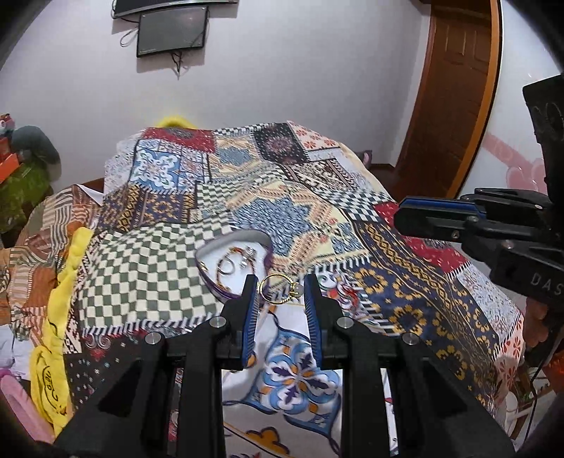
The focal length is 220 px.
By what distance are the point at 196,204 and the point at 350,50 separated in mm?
1631

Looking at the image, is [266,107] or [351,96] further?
[351,96]

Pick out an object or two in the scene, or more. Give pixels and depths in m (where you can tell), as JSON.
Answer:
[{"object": "gold ring", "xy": [279, 289]}, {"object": "patchwork bedspread", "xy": [268, 197], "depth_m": 0.397}, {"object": "white wall", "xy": [282, 78], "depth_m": 1.195}, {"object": "heart-shaped box", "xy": [263, 240], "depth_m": 0.284}]

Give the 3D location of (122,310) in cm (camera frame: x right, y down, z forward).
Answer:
(-20.3, 10.6, 20.3)

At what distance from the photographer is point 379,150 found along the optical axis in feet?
6.448

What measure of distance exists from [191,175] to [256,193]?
200mm

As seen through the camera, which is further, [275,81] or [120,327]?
[275,81]

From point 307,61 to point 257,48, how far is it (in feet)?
1.196

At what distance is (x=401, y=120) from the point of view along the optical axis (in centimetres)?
178.7

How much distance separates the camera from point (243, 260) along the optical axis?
262 millimetres

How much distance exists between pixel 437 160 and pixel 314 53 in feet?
4.468

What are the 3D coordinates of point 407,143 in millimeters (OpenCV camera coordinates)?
(1259, -847, 1815)

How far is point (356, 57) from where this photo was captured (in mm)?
1216

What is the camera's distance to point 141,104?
0.944m

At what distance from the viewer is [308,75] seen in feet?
4.065

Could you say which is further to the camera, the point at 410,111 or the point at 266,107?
the point at 410,111

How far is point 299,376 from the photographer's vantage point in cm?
15.4

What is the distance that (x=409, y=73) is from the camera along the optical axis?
142.1cm
